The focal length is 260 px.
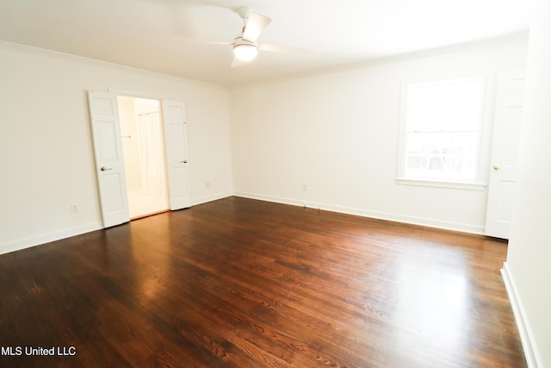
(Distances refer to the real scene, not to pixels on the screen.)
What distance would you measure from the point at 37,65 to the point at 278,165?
3.99 meters

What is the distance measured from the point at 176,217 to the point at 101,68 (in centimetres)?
263

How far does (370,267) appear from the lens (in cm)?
270

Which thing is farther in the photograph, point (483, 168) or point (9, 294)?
point (483, 168)

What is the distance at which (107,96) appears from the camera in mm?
3971

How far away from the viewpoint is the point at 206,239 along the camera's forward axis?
141 inches

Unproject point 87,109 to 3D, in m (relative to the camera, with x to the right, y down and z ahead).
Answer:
(-2.83, -1.13, 3.84)

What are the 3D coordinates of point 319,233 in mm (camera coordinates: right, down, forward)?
(645, 714, 3711)

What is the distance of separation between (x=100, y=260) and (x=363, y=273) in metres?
2.96

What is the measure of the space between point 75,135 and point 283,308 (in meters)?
3.84

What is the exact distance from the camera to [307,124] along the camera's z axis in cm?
489

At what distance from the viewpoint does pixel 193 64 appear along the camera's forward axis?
4074 mm

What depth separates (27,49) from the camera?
128 inches

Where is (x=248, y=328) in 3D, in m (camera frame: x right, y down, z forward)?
(-0.20, 1.06, 1.86)

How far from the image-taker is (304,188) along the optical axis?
513cm

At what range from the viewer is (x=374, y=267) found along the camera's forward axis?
270cm

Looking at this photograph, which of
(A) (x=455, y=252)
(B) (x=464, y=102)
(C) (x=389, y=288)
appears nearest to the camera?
(C) (x=389, y=288)

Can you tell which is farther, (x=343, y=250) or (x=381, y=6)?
(x=343, y=250)

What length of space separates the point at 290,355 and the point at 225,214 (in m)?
3.35

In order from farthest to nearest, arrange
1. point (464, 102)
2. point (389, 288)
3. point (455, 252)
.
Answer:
point (464, 102), point (455, 252), point (389, 288)

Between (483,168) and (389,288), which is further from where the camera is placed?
(483,168)

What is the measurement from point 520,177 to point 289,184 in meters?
3.63

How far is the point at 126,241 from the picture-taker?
3531mm
